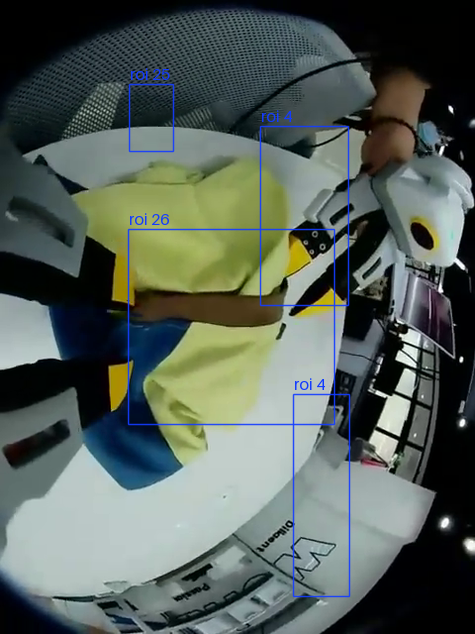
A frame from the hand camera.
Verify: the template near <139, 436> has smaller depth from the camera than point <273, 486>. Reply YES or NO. YES
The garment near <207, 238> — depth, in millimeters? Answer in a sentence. The garment near <207, 238> lies at roughly 124 millimeters from the camera.
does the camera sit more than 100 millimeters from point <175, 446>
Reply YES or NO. YES
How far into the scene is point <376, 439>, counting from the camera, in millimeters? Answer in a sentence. The depth of point <376, 439> is 2446 millimeters.
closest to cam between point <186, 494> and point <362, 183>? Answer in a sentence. Looking at point <186, 494> and point <362, 183>, the camera sits closer to point <362, 183>.
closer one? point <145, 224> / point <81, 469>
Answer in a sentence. Of point <145, 224> and point <81, 469>, the one in front from the camera's view is point <145, 224>.
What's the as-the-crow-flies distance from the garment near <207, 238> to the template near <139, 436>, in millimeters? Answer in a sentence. The direct distance between the garment near <207, 238> and the template near <139, 436> works out to 152 millimeters.
